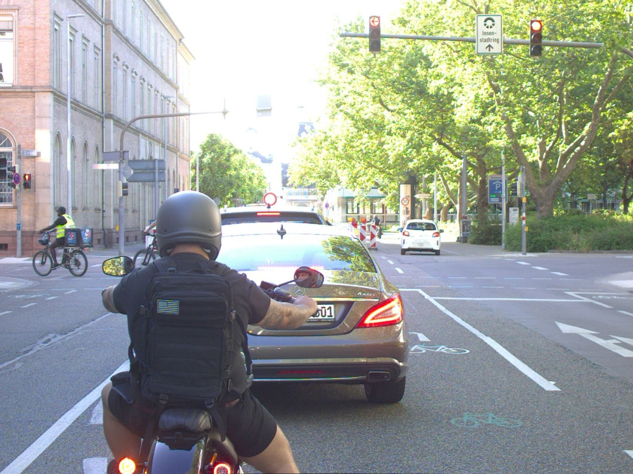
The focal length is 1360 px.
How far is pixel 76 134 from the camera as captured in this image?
5115 centimetres

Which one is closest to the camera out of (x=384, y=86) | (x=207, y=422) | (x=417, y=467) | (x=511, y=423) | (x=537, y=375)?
(x=207, y=422)

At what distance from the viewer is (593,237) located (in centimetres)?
5346

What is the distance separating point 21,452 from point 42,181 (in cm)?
4022

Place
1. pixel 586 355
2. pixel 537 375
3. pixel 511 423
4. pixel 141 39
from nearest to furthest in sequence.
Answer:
pixel 511 423
pixel 537 375
pixel 586 355
pixel 141 39

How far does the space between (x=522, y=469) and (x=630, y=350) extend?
7824mm

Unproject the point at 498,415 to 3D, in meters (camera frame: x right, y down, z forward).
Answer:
(1.39, 1.35, 10.32)

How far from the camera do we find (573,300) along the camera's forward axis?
24940 millimetres

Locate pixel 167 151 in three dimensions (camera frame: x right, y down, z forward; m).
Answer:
(-8.53, -4.90, 77.66)

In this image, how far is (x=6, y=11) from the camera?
4828 centimetres

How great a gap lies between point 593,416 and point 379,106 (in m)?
67.2

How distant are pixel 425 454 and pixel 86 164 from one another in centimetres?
4650

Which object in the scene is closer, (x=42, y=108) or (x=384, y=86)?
(x=42, y=108)

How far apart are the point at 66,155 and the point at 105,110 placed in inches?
341

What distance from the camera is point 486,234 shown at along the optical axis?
2808 inches

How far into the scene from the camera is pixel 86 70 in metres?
53.8

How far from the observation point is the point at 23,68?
4889 cm

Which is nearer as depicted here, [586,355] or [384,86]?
[586,355]

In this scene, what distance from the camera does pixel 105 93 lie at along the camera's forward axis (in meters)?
58.1

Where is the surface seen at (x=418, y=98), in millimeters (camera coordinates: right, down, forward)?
(5299, -7170, 70459)

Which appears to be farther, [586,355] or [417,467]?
[586,355]

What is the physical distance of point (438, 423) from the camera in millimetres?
9880

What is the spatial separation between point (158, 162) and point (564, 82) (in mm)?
22326
